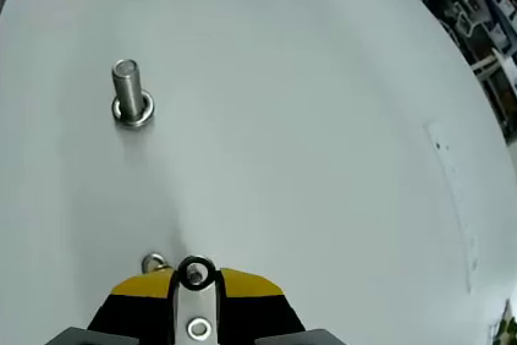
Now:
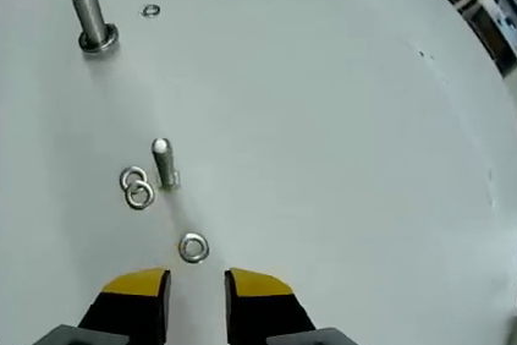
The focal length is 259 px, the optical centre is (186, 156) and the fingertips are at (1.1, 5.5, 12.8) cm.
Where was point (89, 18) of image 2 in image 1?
[128, 95]
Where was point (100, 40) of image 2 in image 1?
[136, 114]
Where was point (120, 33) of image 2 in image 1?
[155, 106]
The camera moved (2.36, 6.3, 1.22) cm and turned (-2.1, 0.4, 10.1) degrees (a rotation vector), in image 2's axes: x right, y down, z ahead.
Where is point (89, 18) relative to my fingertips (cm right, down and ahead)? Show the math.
Same point in image 1: (128, 95)
Lens distortion: too large to triangulate
Depth ≈ 17.1 cm
Right of the camera ≈ -7.5 cm
Down from the camera ≈ -10.7 cm
From the fingertips = (right, down, depth) − fingertips = (-7.5, -10.7, 17.1) − (1.1, 5.5, 12.8) = (-8.6, -16.2, 4.3) cm
Between the fingers? no
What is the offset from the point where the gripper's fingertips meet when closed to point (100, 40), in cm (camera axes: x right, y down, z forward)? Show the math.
Same point in image 1: (136, 114)
Lens distortion: too large to triangulate
Depth ≈ 19.5 cm
Right of the camera ≈ -7.2 cm
Down from the camera ≈ -9.8 cm
From the fingertips = (right, down, depth) − fingertips = (-7.2, -9.8, 19.5) − (1.1, 5.5, 12.8) = (-8.3, -15.3, 6.7) cm
Between the fingers? no
